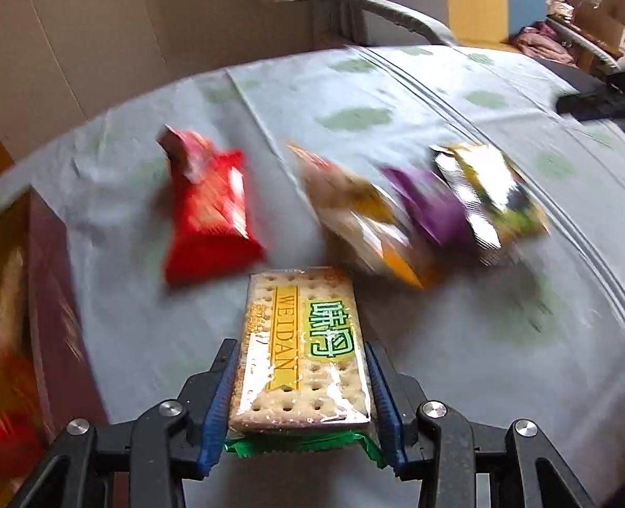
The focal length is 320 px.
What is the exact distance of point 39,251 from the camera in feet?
0.505

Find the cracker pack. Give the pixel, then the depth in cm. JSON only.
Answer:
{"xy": [303, 347], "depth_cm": 10.8}

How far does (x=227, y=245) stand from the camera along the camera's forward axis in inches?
7.02

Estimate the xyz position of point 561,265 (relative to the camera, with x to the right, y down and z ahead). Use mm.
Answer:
(173, 7, 172)

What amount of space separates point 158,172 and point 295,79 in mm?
185

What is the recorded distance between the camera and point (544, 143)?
0.258 m

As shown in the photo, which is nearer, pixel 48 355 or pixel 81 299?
pixel 48 355

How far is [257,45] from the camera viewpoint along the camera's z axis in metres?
1.051

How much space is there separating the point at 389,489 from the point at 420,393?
0.230ft

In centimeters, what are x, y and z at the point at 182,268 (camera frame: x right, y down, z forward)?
(-7.4, 0.8, 17.2)

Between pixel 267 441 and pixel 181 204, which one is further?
pixel 181 204

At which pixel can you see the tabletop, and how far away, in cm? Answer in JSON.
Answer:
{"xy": [460, 358], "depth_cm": 14.4}

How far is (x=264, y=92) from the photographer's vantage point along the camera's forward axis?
0.302 metres

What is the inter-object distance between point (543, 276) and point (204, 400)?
202mm

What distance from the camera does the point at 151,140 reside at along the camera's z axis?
0.270 m

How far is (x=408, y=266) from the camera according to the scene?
146 mm

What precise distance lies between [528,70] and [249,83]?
1.509 feet

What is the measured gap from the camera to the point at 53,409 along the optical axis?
9.2 centimetres

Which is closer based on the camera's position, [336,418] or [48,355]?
[336,418]
